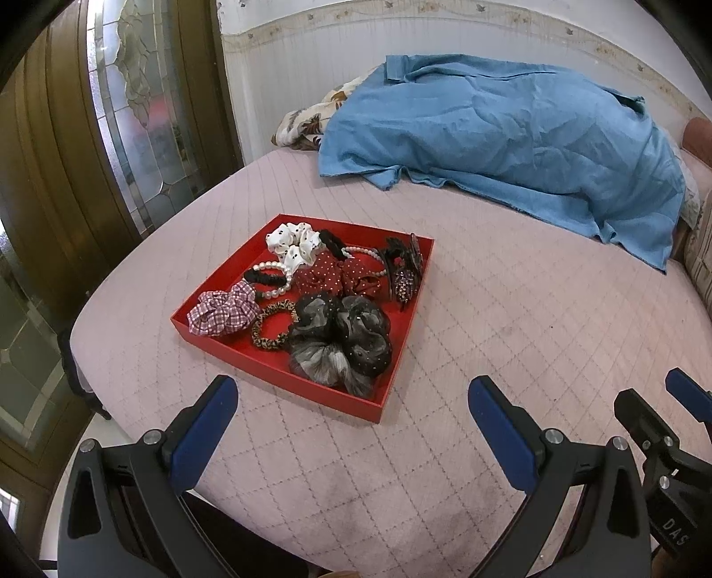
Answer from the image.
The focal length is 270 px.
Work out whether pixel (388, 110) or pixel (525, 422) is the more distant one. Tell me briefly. Pixel (388, 110) is the farther one.
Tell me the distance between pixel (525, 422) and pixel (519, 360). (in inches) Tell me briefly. Somewhere around 8.3 inches.
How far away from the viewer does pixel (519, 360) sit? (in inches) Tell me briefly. Close to 9.6 inches.
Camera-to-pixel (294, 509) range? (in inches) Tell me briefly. 6.3 inches.
